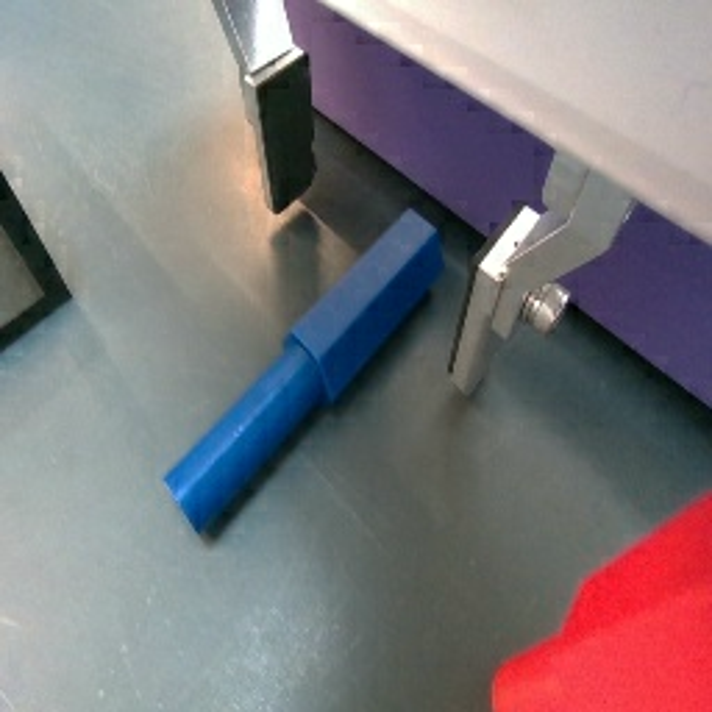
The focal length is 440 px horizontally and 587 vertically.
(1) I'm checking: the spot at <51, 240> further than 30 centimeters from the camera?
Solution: No.
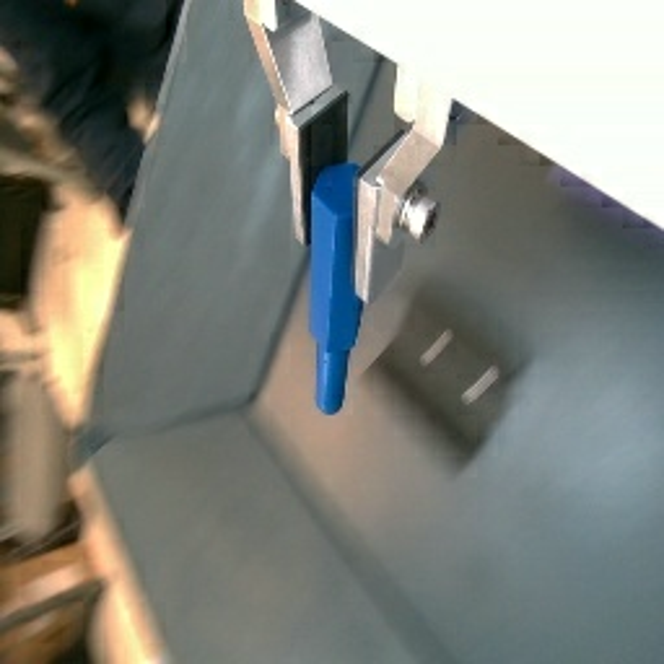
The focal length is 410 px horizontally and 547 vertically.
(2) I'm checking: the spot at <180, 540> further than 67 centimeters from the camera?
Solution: No.
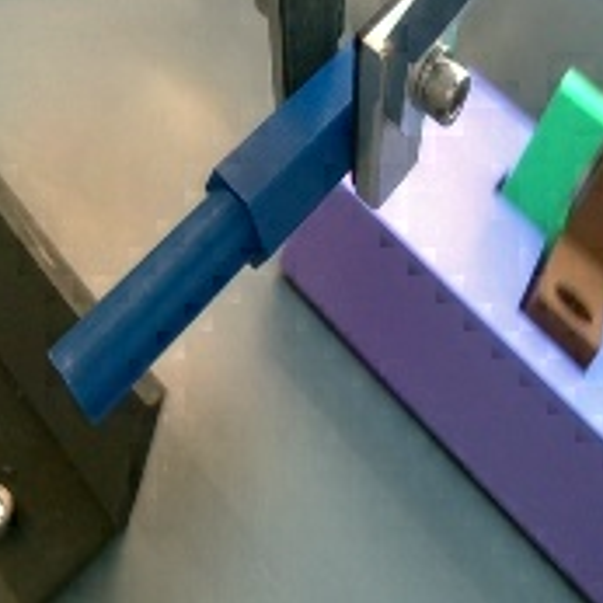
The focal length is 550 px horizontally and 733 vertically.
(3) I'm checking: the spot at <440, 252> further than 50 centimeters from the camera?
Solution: No.
